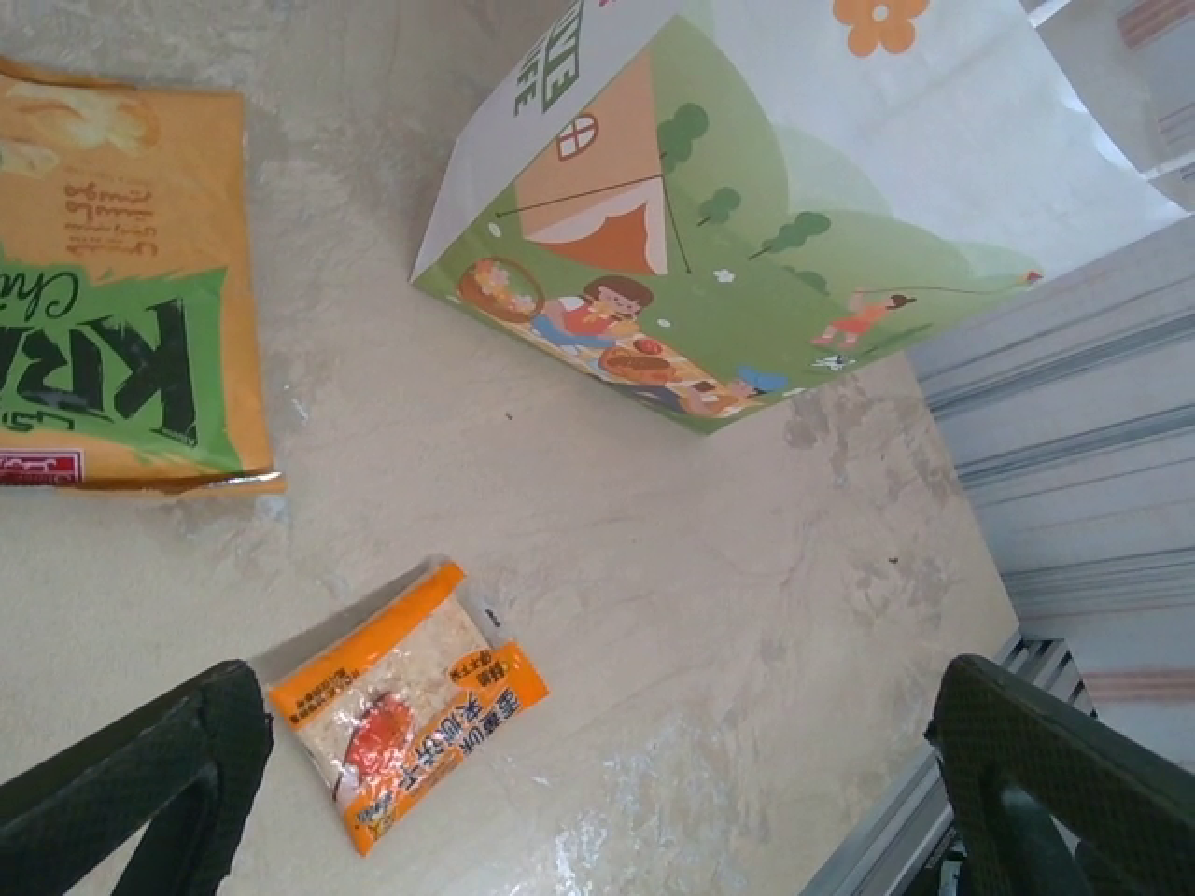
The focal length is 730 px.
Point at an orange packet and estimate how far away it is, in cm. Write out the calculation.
Location: (112, 318)
Endpoints: (140, 90), (140, 488)
Size in the image = 488 − 90 = 398 px
True size ≈ 14.8 cm
Depth = focal length × true size ÷ size in the image = 730 × 14.8 ÷ 398 = 27.1 cm
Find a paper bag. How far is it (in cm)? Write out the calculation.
Location: (785, 280)
Endpoints: (452, 302), (1041, 40)
Size in the image = √((1041 − 452)² + (302 − 40)²) = 645 px
True size ≈ 26.3 cm
Depth = focal length × true size ÷ size in the image = 730 × 26.3 ÷ 645 = 29.8 cm
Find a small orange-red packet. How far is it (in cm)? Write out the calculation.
Location: (413, 700)
Endpoints: (352, 635), (453, 767)
Size in the image = √((453 − 352)² + (767 − 635)²) = 166 px
True size ≈ 7.1 cm
Depth = focal length × true size ÷ size in the image = 730 × 7.1 ÷ 166 = 31.2 cm
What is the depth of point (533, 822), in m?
0.329
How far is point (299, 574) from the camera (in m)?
0.300
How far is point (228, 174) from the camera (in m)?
0.288
